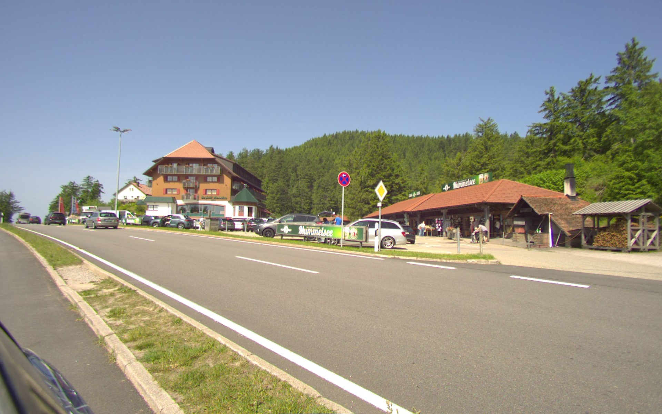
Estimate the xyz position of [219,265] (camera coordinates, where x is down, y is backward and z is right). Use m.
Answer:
(1.61, -9.66, -3.00)

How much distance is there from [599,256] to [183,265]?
20130mm

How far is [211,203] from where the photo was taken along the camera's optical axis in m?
78.7

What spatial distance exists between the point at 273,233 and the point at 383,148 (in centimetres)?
5322

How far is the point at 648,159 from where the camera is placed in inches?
880

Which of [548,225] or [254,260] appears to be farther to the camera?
[548,225]

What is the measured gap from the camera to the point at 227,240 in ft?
60.8

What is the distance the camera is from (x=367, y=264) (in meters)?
10.0

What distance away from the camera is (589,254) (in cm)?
1891

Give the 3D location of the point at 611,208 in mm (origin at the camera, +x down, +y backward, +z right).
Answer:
(136, -20289, 16845)

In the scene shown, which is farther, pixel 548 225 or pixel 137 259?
pixel 548 225

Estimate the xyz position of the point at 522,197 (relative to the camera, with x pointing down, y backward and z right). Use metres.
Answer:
(-0.62, -26.23, 14.99)

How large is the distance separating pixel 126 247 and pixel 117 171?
28.7m

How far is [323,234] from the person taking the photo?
15.3 m

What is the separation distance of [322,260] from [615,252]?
1905 centimetres

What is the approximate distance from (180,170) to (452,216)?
2436 inches

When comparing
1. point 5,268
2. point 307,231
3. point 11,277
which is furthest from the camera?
point 307,231

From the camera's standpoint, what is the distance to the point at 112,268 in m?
8.92

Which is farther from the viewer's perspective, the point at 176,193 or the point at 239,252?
the point at 176,193

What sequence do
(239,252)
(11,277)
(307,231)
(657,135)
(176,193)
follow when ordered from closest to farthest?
(11,277)
(239,252)
(307,231)
(657,135)
(176,193)

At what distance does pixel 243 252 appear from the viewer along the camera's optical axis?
42.3ft

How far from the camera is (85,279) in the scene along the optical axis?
7.69 m

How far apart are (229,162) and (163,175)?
1520cm
